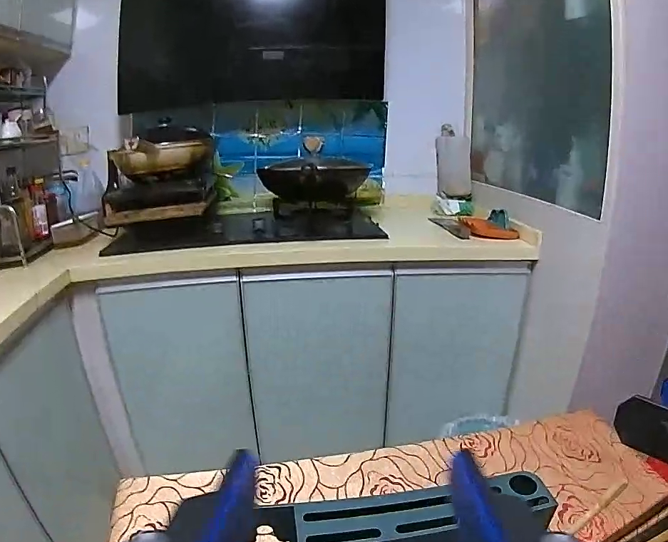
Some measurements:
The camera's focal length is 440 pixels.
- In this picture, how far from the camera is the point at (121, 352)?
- ~1.025 meters.
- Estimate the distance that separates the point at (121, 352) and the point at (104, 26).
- ~1.149 meters.
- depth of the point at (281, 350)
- ~1.079 meters.
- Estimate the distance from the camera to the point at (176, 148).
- ~1.085 meters.
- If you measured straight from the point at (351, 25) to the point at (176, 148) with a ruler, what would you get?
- ~0.674 meters.
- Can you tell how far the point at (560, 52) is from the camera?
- ~0.906 meters.
